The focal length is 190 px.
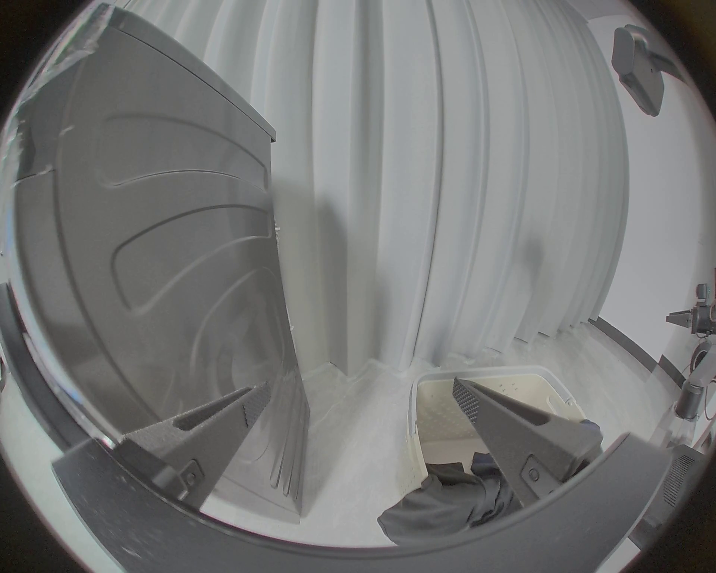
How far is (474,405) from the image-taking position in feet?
0.248

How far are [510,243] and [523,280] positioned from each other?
231 mm

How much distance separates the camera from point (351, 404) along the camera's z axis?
0.656 meters

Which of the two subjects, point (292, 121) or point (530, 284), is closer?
point (292, 121)

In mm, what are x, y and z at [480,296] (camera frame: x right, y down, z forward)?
(510, 43, 725)

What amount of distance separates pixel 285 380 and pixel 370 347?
19.12 inches

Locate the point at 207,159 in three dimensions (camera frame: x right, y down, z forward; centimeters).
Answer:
(-15.0, -12.7, 14.1)

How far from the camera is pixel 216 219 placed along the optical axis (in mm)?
172

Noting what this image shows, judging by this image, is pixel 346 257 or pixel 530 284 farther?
pixel 530 284

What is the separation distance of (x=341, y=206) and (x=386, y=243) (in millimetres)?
202

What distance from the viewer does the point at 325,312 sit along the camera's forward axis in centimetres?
70.9

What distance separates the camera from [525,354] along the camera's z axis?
32.48 inches

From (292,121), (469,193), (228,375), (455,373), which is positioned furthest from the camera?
(469,193)

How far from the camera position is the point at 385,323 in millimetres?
752

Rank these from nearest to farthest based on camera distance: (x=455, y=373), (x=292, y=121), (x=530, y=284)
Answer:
1. (x=455, y=373)
2. (x=292, y=121)
3. (x=530, y=284)

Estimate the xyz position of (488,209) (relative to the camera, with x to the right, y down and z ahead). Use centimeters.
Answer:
(48.4, -28.1, 60.4)

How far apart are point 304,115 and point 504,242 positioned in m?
0.792

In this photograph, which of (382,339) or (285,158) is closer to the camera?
(285,158)

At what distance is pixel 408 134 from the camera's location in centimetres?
46.6

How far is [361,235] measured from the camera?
0.563 meters

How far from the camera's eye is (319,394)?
691mm

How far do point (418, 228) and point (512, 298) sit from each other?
23.88 inches

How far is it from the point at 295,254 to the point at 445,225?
1.640 ft
